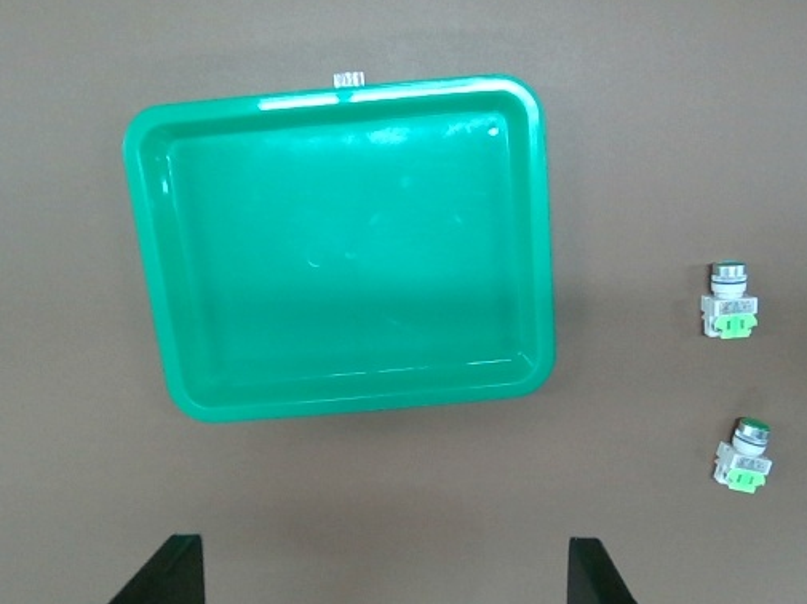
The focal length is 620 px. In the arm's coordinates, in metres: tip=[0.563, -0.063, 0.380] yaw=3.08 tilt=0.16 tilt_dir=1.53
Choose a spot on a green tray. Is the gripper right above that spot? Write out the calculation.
Green tray: pixel (345, 242)
Where the gripper would land: (412, 279)
Offset right in the picture ≈ -0.056 m
Offset up in the picture ≈ 0.034 m
Picture right, in the arm's axes = (cos(yaw), sin(yaw)) = (cos(3.08), sin(3.08)) = (-0.998, 0.062)
Picture up, in the arm's axes = (-sin(yaw), cos(yaw)) = (-0.062, -0.998)
Move = offset right × picture right + offset up × picture up = -0.056 × (-0.998, 0.062) + 0.034 × (-0.062, -0.998) = (0.054, -0.037) m
Goal = tip + move = (0.563, -0.063) + (0.054, -0.037) = (0.617, -0.100) m
Distance to move = √(0.054² + (-0.037)²) = 0.065 m
Lined up (within 0.02 m)? 0.065 ≥ 0.02, so no
